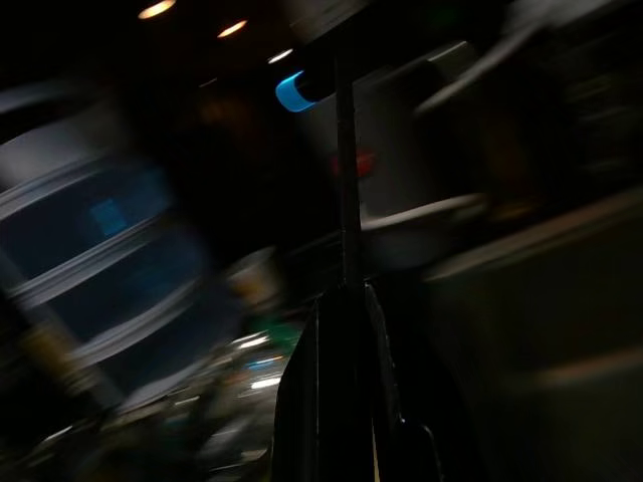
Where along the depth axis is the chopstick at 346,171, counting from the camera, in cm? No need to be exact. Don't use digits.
Twelve centimetres.
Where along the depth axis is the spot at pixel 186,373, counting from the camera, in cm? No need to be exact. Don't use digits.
Fifty-seven centimetres.
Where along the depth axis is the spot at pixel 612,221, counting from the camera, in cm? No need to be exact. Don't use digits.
Forty-five centimetres.
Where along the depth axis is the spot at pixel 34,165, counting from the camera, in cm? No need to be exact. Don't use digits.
Forty-nine centimetres.
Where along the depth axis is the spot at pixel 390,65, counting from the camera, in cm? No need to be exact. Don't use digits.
Forty-five centimetres.
